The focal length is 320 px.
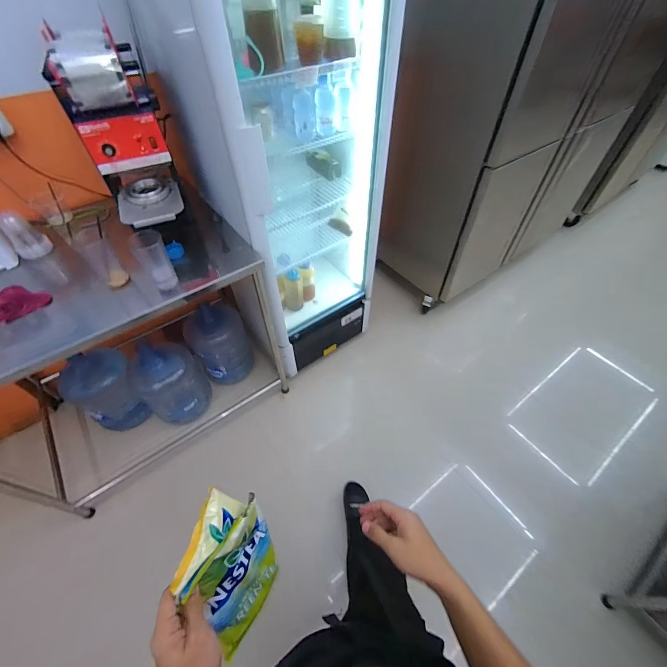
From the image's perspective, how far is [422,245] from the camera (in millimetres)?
1708

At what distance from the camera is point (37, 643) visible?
1.234m

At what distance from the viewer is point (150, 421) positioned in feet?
4.798

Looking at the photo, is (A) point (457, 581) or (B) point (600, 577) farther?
(B) point (600, 577)

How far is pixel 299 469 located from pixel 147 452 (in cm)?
71.0

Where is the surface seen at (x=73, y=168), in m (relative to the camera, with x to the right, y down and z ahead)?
(-0.891, -0.565, 1.106)

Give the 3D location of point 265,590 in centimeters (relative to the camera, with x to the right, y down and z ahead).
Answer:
(-10.6, 40.4, 50.7)

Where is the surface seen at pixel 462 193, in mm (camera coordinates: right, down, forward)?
(550, -596, 1374)

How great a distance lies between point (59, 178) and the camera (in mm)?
1081

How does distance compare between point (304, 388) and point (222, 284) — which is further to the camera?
point (304, 388)

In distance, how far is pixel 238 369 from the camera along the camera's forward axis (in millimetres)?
1577

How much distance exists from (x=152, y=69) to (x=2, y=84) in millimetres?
422

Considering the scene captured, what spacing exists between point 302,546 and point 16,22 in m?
2.075

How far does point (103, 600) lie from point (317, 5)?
2.270 metres

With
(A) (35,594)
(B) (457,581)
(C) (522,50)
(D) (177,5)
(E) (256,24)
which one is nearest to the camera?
(B) (457,581)

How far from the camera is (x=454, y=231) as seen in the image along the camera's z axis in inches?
58.90

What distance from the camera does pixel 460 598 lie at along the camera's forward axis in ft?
1.287

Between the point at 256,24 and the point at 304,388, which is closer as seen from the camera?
the point at 256,24

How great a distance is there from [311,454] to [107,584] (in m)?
1.010

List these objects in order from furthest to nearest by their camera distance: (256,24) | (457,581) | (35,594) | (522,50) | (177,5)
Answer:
(35,594) > (522,50) > (177,5) > (256,24) > (457,581)

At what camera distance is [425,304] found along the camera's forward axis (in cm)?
181.5

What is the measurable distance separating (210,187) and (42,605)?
1.766 m

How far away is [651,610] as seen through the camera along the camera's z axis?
0.989 m
